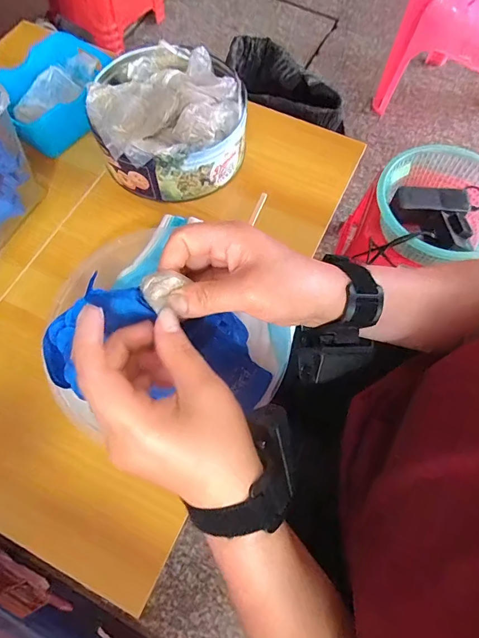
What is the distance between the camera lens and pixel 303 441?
40.7 centimetres

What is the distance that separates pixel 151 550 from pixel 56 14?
1410 millimetres

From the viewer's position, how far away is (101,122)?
0.44m

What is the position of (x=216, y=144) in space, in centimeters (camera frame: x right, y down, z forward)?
(-2.6, -19.8, 44.5)

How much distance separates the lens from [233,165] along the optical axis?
48.8 cm

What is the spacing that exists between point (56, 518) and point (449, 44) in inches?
47.32

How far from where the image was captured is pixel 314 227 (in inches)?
19.06

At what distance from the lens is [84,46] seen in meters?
0.50

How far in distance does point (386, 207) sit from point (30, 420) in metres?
0.61

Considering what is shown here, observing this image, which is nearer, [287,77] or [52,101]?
[52,101]

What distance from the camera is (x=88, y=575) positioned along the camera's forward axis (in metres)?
0.34

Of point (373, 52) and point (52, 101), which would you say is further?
point (373, 52)

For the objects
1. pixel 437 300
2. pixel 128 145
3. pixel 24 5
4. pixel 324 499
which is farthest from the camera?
pixel 24 5

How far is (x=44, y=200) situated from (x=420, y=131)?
3.642 feet

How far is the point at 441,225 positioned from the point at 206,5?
118.4 cm

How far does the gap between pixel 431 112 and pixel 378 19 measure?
0.41m

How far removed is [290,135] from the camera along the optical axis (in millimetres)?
532

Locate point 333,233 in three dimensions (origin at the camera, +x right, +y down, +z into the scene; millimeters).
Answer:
(250, -227, 1039)

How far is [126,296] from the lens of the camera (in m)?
0.26

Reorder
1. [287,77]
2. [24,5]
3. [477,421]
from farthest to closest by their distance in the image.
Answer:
[24,5], [287,77], [477,421]

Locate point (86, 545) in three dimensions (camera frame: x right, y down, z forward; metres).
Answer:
(-0.135, 0.200, 0.347)

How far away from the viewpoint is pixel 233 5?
131.6cm

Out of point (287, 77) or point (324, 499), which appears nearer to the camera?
point (324, 499)
